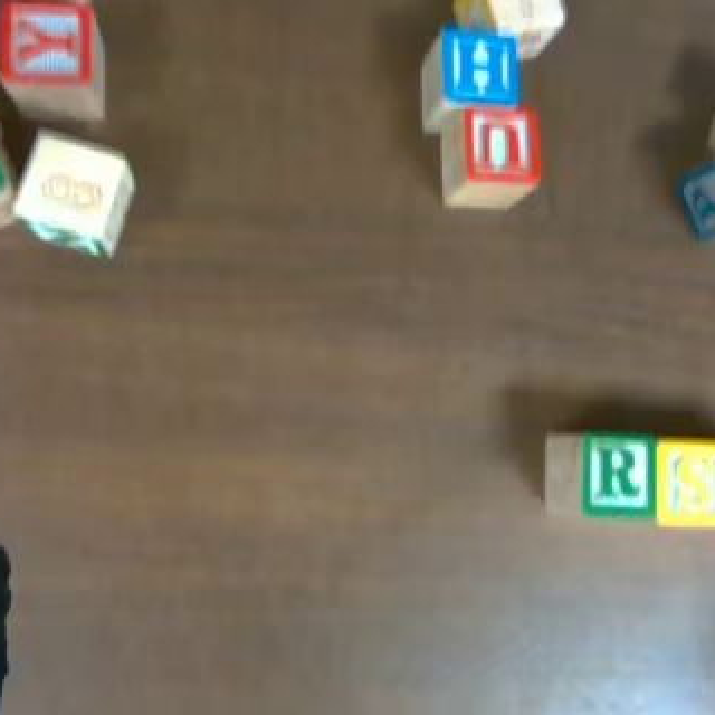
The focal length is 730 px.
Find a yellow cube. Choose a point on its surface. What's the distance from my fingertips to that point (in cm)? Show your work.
Where the fingertips would meet: at (354, 571), depth ~ 9.5 cm
Yellow cube: at (698, 506), depth ~ 26.8 cm
Forward = object depth - fingertip depth = 26.8 - 9.5 = 17.3 cm
Right of the fingertips ~ 12.6 cm
Down from the fingertips ~ 3.8 cm
Total distance = sqrt(forward**2 + right**2 + down**2) = sqrt(17.3**2 + 12.6**2 + 3.8**2) = 21.7 cm
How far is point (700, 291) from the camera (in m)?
0.32
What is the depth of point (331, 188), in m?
0.29
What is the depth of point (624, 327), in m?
0.31
